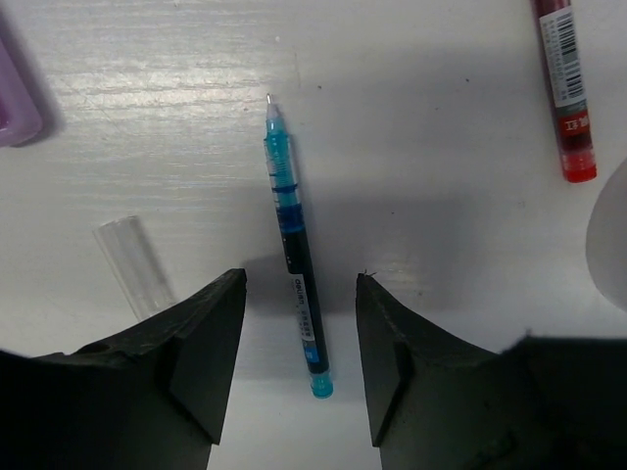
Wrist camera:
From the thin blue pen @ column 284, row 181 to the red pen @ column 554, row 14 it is 0.101 meters.
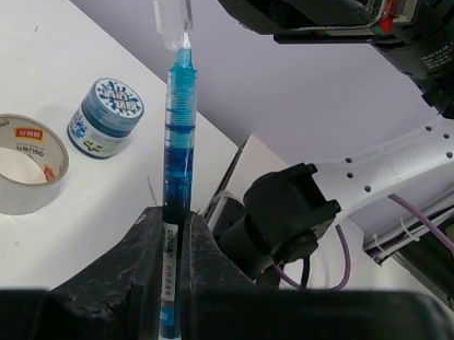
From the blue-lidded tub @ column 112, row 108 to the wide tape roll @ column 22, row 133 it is 0.094 meters.
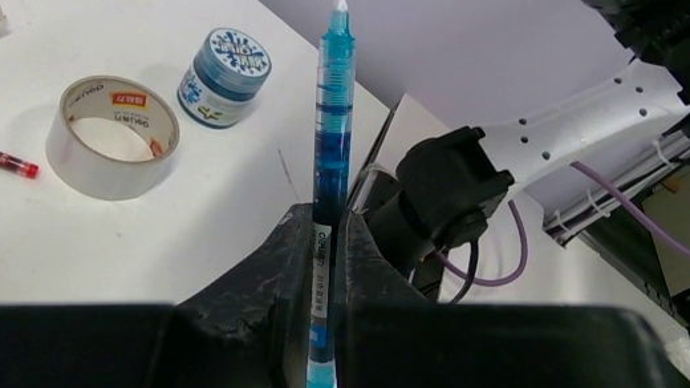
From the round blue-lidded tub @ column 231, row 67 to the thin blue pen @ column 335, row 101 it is 0.335 meters.
